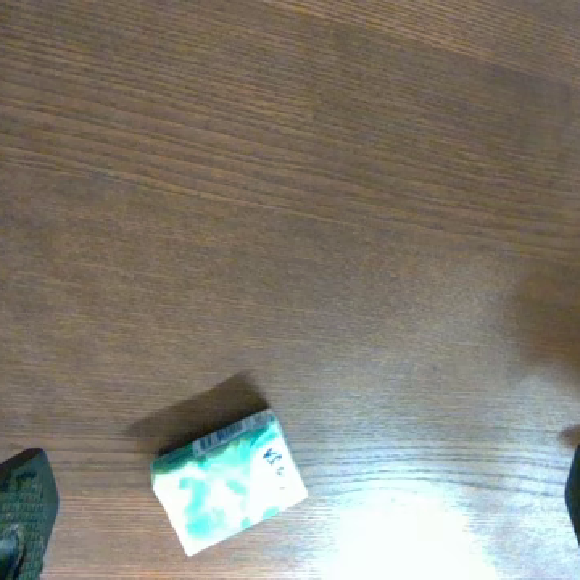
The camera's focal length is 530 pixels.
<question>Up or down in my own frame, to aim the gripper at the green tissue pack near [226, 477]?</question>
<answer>Down</answer>
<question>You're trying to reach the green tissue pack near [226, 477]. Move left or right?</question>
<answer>Left</answer>
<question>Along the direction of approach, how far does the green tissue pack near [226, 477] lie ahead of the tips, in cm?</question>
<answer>13.8 cm</answer>
